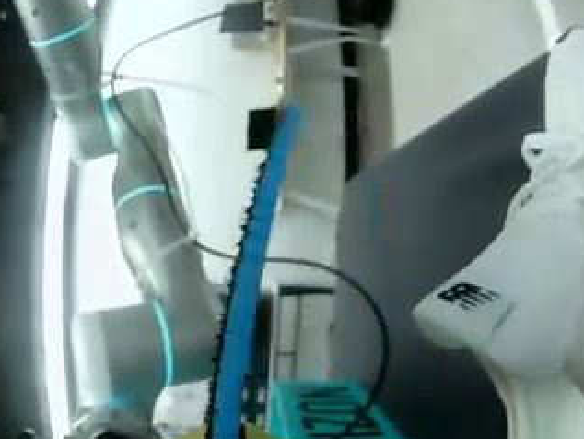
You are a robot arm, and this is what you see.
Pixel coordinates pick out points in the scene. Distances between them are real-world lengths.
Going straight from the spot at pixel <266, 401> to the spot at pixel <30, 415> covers 2.14 metres.
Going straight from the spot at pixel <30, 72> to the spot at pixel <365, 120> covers 2.92 metres.
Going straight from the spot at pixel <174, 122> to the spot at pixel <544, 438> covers 3.33 metres.
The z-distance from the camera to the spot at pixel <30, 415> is 2.53 metres.
